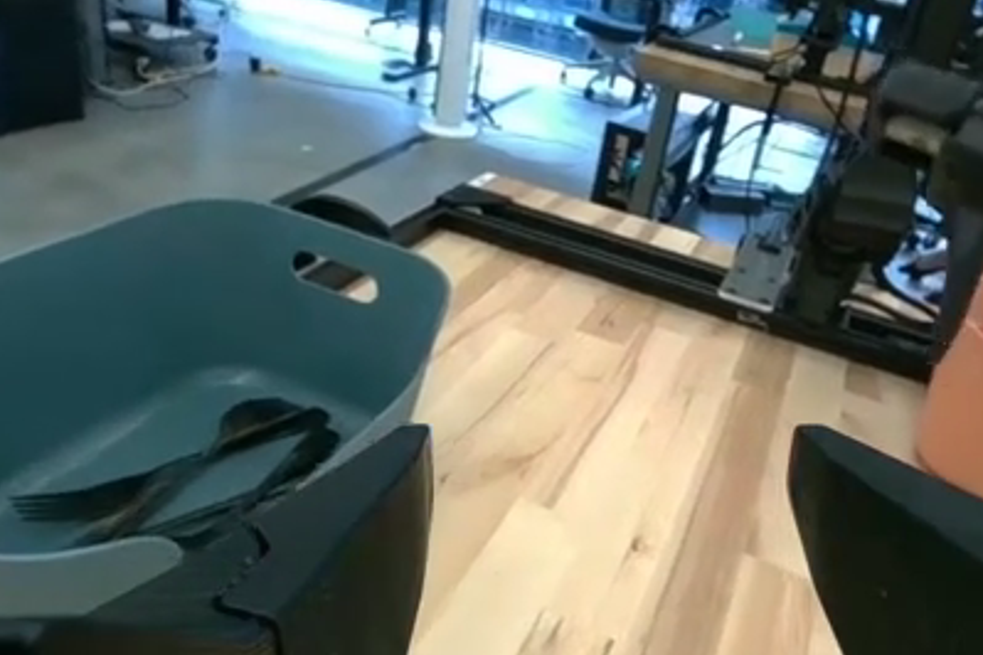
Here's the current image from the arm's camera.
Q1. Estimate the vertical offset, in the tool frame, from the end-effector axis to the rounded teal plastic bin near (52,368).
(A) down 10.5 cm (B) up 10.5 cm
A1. A

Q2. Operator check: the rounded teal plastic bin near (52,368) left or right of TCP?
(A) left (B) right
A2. A

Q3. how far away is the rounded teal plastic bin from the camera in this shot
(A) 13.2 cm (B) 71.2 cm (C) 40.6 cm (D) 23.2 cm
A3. C

